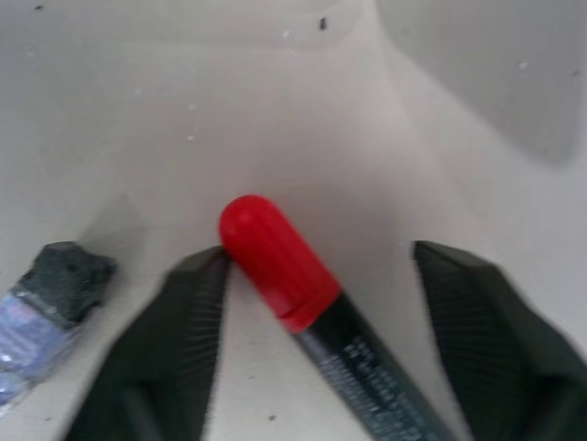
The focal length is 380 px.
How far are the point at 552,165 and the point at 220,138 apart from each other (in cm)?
10.4

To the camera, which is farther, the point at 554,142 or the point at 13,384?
the point at 554,142

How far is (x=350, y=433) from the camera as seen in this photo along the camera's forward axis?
111 millimetres

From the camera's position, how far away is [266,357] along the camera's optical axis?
10.8 centimetres

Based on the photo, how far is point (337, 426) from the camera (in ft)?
0.362

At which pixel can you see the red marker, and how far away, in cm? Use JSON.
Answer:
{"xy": [318, 308], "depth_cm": 9.7}

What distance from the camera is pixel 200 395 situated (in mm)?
73

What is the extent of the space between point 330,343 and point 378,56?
0.084m

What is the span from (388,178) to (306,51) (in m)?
0.044

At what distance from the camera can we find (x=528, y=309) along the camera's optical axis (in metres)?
0.068

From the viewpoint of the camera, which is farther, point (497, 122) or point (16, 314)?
point (497, 122)

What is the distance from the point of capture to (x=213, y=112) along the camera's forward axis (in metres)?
0.108

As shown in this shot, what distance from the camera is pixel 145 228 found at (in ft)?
0.349

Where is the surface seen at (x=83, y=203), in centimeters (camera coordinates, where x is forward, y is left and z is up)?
(10.5, 5.8, 0.5)

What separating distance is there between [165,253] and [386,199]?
0.217 ft

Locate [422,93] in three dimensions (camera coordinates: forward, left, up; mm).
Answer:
(116, -39, 39)

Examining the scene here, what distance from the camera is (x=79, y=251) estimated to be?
9.6cm
